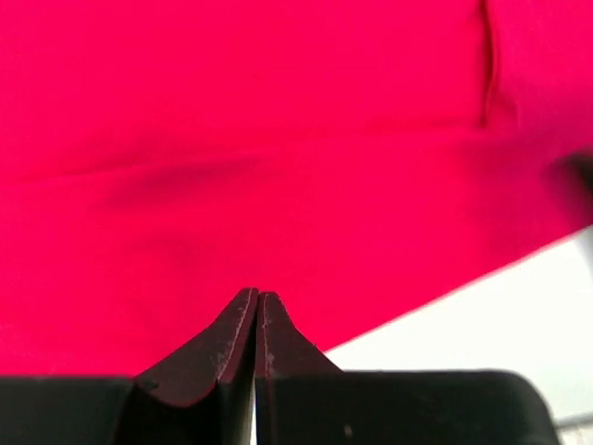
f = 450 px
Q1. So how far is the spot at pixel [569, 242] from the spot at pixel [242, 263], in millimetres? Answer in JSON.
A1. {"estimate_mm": 262}

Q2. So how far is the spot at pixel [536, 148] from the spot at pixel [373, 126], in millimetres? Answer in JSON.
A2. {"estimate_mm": 115}

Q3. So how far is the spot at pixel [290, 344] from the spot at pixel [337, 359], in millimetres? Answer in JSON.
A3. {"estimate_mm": 233}

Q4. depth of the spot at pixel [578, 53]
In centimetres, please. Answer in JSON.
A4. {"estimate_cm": 29.8}

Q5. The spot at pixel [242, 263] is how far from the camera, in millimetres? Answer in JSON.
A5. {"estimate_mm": 270}

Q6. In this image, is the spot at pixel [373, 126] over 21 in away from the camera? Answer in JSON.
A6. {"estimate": false}

